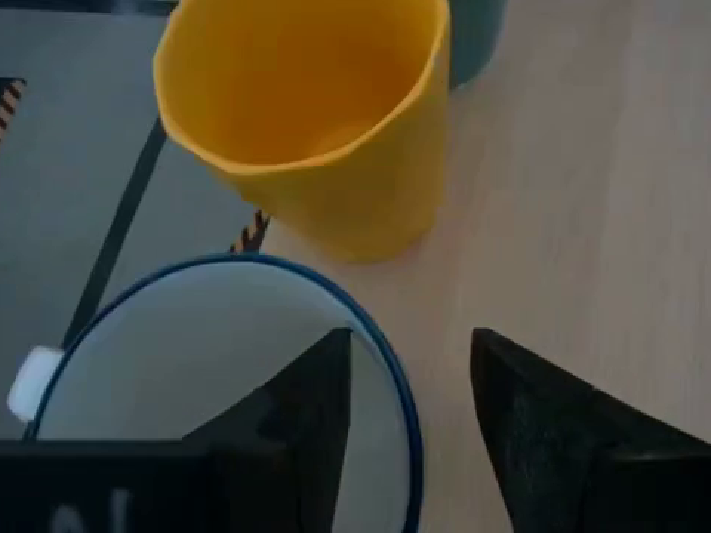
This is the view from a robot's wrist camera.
pixel (x=683, y=126) observed depth (cm) ... 19.8
pixel (x=553, y=329) depth beyond pixel (x=239, y=407) (cm) ... 11.5
distant one of pixel (x=501, y=381), pixel (x=86, y=77) ... pixel (x=86, y=77)
pixel (x=14, y=105) distance from viewpoint (cm) ... 185.4
true distance pixel (x=14, y=105) to pixel (x=553, y=329) (cm) ... 224.8
pixel (x=616, y=279) distance from viewpoint (cm) ... 18.5
straight-line distance pixel (x=683, y=126) to pixel (x=616, y=279) (cm) ... 7.6
